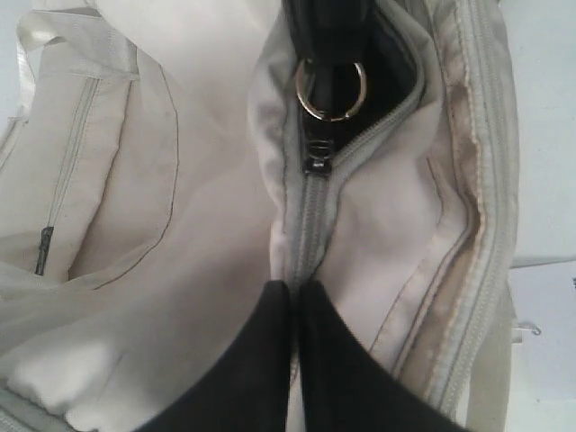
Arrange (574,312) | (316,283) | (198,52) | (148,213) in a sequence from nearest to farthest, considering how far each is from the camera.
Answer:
(316,283), (574,312), (198,52), (148,213)

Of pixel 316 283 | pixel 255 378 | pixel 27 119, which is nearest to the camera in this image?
pixel 255 378

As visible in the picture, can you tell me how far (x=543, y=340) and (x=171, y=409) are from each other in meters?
0.223

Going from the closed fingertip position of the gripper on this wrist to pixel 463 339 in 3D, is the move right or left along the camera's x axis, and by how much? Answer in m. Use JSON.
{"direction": "right", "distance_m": 0.049}

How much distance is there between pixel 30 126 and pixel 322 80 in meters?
0.344

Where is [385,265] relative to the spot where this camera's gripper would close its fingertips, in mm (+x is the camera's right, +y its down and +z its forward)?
(30, -10, 23)

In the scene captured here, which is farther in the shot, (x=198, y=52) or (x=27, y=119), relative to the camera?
(x=27, y=119)

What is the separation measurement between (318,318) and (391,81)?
98 millimetres

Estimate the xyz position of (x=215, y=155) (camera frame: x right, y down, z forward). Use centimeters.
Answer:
(-5.1, -2.9, 31.8)

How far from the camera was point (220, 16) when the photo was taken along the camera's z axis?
0.812ft

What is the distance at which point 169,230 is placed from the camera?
31.8 centimetres

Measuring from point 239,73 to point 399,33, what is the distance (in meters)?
0.135

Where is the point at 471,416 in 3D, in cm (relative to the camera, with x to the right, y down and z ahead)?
(9.1, 10.9, 22.1)

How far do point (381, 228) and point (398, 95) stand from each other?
0.160ft

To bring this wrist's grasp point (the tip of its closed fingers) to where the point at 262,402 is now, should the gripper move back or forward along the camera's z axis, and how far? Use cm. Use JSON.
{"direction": "back", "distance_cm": 5.3}

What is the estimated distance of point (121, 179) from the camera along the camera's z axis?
353mm

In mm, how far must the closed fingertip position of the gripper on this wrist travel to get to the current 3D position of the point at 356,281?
30

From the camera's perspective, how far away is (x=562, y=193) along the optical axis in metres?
0.246

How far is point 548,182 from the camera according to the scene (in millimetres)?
250

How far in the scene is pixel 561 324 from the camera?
8.91 inches

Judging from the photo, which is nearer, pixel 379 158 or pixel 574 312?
pixel 379 158

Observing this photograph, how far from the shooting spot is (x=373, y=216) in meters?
0.147

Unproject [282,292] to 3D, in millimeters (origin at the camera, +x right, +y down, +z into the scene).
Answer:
(-1, 23, 107)

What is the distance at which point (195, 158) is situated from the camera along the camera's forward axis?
1.068ft

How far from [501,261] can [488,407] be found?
0.414ft

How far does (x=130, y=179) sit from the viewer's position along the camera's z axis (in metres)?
0.350

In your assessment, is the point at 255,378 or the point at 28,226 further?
the point at 28,226
